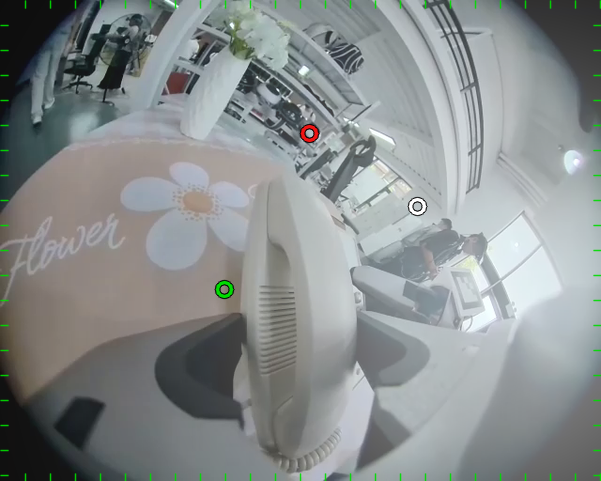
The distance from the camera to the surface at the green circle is thirteen centimetres.
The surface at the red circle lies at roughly one hundred thirty-five centimetres from the camera.
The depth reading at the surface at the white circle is three hundred centimetres.
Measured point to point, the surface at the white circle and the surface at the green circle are four hundred thirty-seven centimetres apart.
